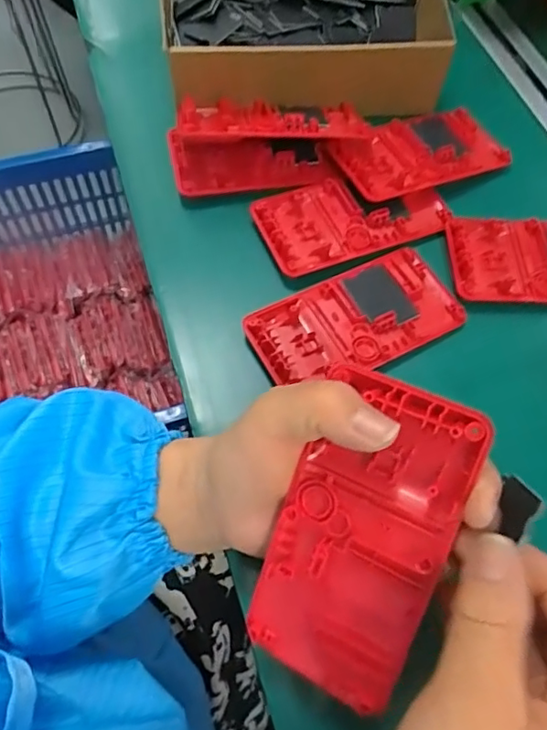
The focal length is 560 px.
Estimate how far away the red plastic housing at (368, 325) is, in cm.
32.1
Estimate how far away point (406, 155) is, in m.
0.37
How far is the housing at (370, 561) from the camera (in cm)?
20.6
